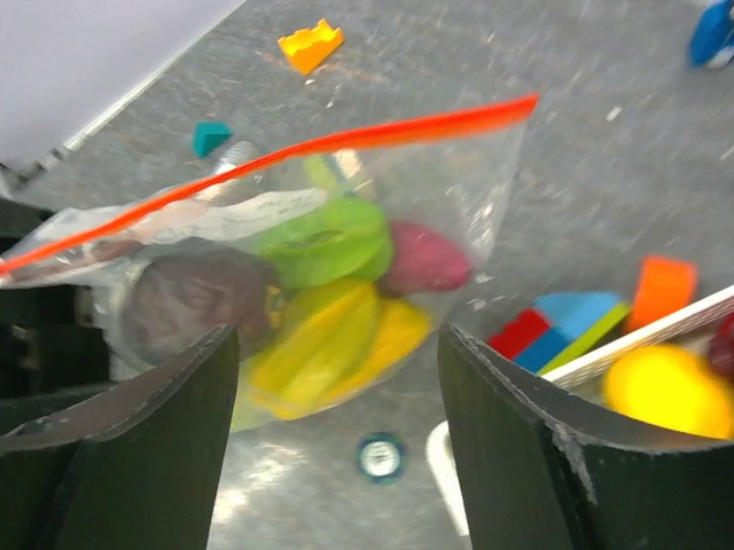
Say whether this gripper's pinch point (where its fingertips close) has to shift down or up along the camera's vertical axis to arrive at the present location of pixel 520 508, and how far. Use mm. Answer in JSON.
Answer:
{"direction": "down", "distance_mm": 22}

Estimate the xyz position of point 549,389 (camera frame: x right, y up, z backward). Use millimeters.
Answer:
(35, -22, -96)

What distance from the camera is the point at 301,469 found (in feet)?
1.371

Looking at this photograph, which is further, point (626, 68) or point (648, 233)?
point (626, 68)

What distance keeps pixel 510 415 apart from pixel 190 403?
63 mm

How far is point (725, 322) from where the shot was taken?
12.25 inches

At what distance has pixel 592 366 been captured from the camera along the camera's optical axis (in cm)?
33.1

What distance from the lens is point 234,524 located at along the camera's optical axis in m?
0.414

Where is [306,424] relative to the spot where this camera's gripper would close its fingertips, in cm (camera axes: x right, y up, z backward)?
(-4.4, -11.4, -28.2)

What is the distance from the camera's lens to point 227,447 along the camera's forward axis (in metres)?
0.439

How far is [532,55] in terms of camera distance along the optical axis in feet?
1.700

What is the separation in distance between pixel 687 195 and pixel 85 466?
0.489 meters

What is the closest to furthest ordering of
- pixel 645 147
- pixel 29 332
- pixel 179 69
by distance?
pixel 29 332
pixel 645 147
pixel 179 69

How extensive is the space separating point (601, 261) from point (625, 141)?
12.2 centimetres

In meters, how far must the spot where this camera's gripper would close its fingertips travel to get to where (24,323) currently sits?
0.186

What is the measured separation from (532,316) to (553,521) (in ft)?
1.101

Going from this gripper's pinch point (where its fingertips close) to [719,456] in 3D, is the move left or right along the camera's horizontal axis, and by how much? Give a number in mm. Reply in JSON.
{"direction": "right", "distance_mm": 39}

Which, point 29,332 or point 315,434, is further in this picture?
point 315,434

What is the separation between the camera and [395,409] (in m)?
0.419

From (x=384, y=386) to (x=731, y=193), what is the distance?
33.0 centimetres

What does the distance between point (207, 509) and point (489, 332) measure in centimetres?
34.0

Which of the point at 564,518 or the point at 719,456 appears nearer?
the point at 719,456

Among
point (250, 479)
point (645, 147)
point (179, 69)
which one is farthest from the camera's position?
point (179, 69)

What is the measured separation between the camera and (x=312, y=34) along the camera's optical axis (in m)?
0.570

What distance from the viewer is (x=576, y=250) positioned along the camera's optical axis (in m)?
0.434

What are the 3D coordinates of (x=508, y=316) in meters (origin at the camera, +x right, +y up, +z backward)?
(0.119, -0.036, -0.427)

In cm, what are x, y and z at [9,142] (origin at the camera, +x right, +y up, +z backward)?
(-49.8, 18.5, -66.1)
